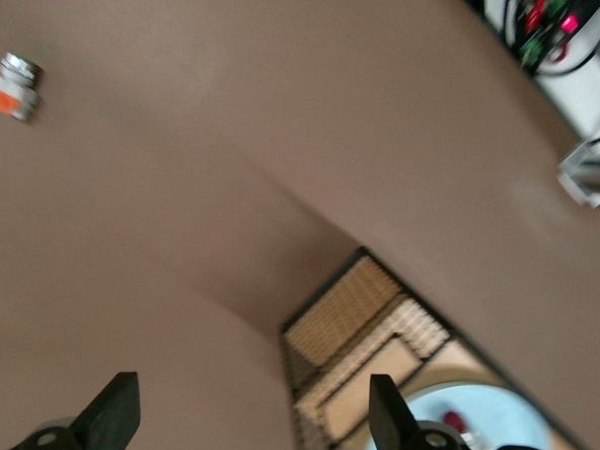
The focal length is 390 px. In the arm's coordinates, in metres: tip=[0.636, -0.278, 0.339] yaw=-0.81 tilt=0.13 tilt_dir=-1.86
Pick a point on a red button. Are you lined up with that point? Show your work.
Red button: at (453, 418)
Where the gripper would land: (252, 241)
Offset right in the picture ≈ 0.191 m
Offset up in the picture ≈ -0.152 m
Picture right, in the arm's axes = (cos(yaw), sin(yaw)) = (cos(-0.81), sin(-0.81)) = (0.689, -0.724)
Picture up, in the arm's axes = (-sin(yaw), cos(yaw)) = (0.724, 0.689)
Move = offset right × picture right + offset up × picture up = 0.191 × (0.689, -0.724) + (-0.152) × (0.724, 0.689) = (0.022, -0.243) m
Goal = tip + move = (0.636, -0.278) + (0.022, -0.243) = (0.658, -0.521) m
Distance to move = √(0.022² + (-0.243)²) = 0.244 m
Lined up (within 0.02 m)? 0.244 ≥ 0.02, so no
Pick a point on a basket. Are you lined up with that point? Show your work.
Basket: at (357, 345)
Where the gripper would land: (252, 241)
Offset right in the picture ≈ 0.094 m
Offset up in the picture ≈ -0.070 m
Picture right, in the arm's axes = (cos(yaw), sin(yaw)) = (cos(-0.81), sin(-0.81)) = (0.689, -0.724)
Picture up, in the arm's axes = (-sin(yaw), cos(yaw)) = (0.724, 0.689)
Move = offset right × picture right + offset up × picture up = 0.094 × (0.689, -0.724) + (-0.070) × (0.724, 0.689) = (0.014, -0.116) m
Goal = tip + move = (0.636, -0.278) + (0.014, -0.116) = (0.650, -0.394) m
Distance to move = √(0.014² + (-0.116)²) = 0.117 m
Lined up (within 0.02 m)? 0.117 ≥ 0.02, so no
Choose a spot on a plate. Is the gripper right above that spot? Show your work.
Plate: at (489, 431)
Where the gripper would land: (252, 241)
Offset right in the picture ≈ 0.231 m
Offset up in the picture ≈ -0.172 m
Picture right, in the arm's axes = (cos(yaw), sin(yaw)) = (cos(-0.81), sin(-0.81)) = (0.689, -0.724)
Picture up, in the arm's axes = (-sin(yaw), cos(yaw)) = (0.724, 0.689)
Move = offset right × picture right + offset up × picture up = 0.231 × (0.689, -0.724) + (-0.172) × (0.724, 0.689) = (0.035, -0.286) m
Goal = tip + move = (0.636, -0.278) + (0.035, -0.286) = (0.671, -0.564) m
Distance to move = √(0.035² + (-0.286)²) = 0.288 m
Lined up (within 0.02 m)? 0.288 ≥ 0.02, so no
